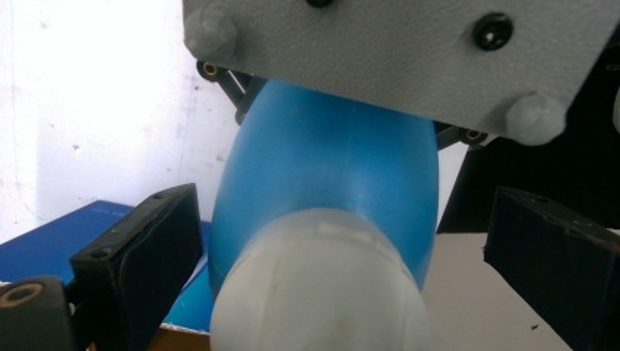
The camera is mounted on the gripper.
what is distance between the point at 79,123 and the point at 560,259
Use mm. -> 409 mm.
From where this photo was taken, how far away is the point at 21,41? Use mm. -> 315 mm.
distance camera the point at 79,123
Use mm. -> 335 mm.
